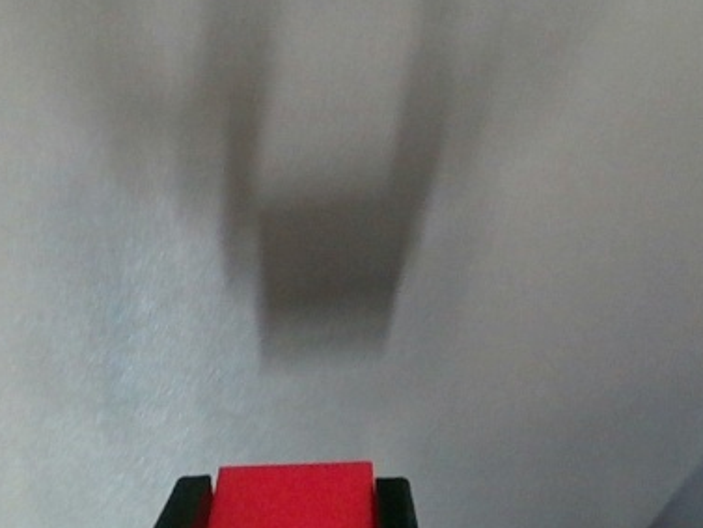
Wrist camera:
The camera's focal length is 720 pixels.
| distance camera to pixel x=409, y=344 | 21.2 cm. |
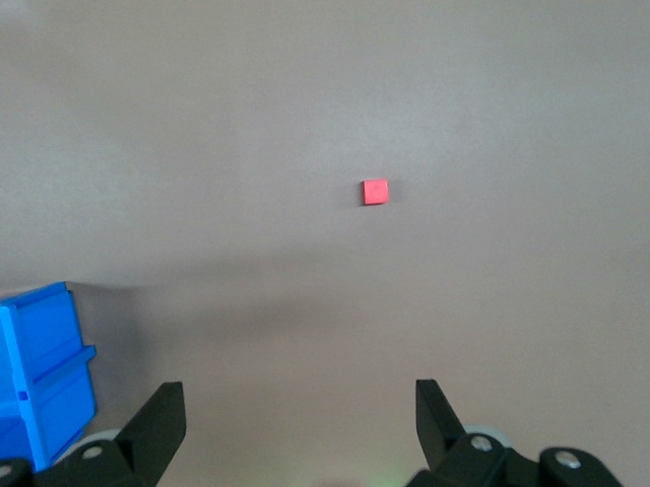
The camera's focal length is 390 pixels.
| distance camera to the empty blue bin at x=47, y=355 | 57.6 cm. |
